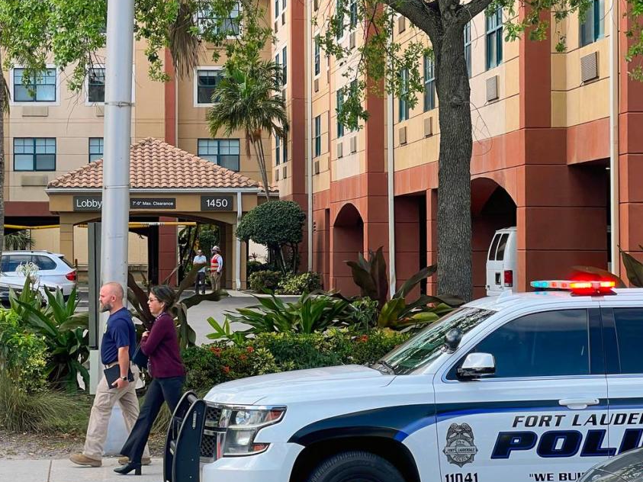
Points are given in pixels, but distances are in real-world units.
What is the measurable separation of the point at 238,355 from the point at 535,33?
662 centimetres

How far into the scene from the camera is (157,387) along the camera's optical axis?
902 centimetres

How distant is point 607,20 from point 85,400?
1175 cm

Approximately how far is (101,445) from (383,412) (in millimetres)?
3908

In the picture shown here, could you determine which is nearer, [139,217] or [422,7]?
[422,7]

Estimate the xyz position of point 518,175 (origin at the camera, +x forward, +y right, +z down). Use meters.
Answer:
(20.22, 3.98, -1.33)

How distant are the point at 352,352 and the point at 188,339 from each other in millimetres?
1967

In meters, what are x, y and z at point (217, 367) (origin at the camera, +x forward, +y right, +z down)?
(11.24, -1.16, 1.41)

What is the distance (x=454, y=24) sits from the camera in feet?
42.6

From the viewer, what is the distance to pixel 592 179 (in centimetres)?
2026

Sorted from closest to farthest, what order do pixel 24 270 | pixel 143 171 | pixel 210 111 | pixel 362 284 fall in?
pixel 362 284
pixel 24 270
pixel 143 171
pixel 210 111

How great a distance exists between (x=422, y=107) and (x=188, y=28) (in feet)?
39.7

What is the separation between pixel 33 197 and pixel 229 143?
31.4 ft

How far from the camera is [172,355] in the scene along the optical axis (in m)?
9.06

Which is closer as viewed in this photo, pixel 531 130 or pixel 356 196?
pixel 531 130

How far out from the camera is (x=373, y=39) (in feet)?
53.0

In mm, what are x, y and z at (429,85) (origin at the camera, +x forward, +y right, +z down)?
(26032, 2793, -4031)

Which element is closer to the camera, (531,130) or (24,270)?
(531,130)

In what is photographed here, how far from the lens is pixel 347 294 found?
34794 mm

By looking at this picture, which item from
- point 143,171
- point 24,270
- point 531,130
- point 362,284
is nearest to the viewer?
point 362,284

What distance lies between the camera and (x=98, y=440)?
932 cm

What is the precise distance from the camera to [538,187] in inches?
783

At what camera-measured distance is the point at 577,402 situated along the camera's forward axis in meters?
6.49
